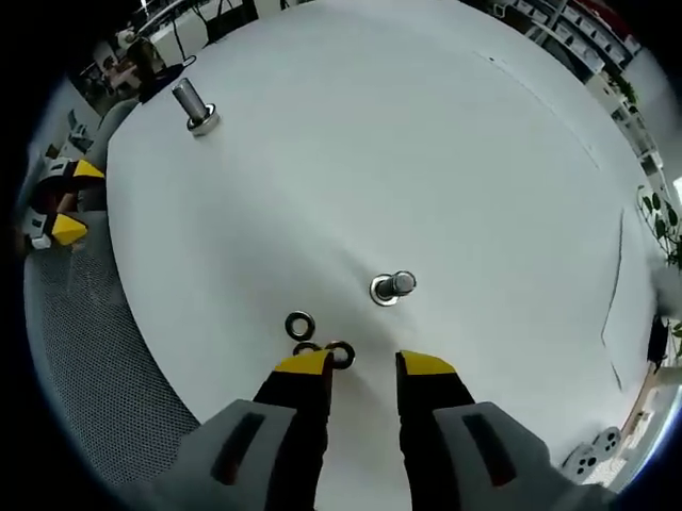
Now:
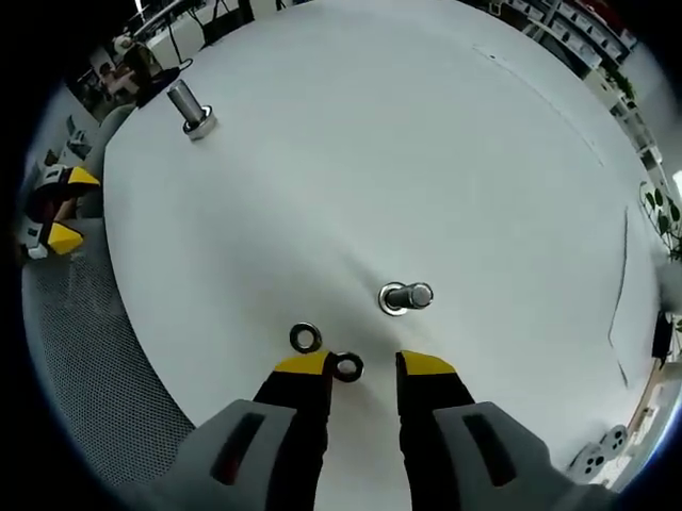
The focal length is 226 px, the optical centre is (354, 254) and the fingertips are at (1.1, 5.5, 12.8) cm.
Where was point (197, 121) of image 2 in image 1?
[201, 119]
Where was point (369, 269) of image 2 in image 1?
[363, 264]
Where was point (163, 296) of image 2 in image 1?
[165, 288]
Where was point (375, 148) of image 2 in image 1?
[371, 148]
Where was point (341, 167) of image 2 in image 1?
[338, 166]
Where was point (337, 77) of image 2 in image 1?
[337, 77]
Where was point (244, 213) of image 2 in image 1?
[244, 209]
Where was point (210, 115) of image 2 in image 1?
[213, 113]
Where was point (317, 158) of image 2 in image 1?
[314, 157]
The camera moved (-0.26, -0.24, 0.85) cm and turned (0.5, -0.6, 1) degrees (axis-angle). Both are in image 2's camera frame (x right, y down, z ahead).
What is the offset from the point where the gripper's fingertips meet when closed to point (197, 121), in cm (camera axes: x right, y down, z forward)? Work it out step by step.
Same point in image 1: (201, 119)
Lens distortion: too large to triangulate
Depth ≈ 14.9 cm
Right of the camera ≈ -15.2 cm
Down from the camera ≈ -12.9 cm
Offset = (right, down, depth) − fingertips = (-15.2, -12.9, 14.9) − (1.1, 5.5, 12.8) = (-16.3, -18.4, 2.1) cm
If I closed now, would that point be between the fingertips? no
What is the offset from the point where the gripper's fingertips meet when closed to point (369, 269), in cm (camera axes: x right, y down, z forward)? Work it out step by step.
Same point in image 1: (363, 264)
Lens distortion: small
With the camera's turn undone = (363, 264) rotated by (-0.5, 0.6, -1) degrees = (366, 266)
Disparity in x = 366 − 369 = -3 px, too small to triangulate
Depth ≈ 13.7 cm
Right of the camera = (x − centre x) × depth / focal length = (369 − 354) × 13.7 / 226 = 0.9 cm
Down from the camera = (y − centre y) × depth / focal length = (269 − 254) × 13.7 / 226 = 0.9 cm
Offset = (right, down, depth) − fingertips = (0.9, 0.9, 13.7) − (1.1, 5.5, 12.8) = (-0.2, -4.6, 0.9) cm
If I closed now, would that point be between the fingertips? no
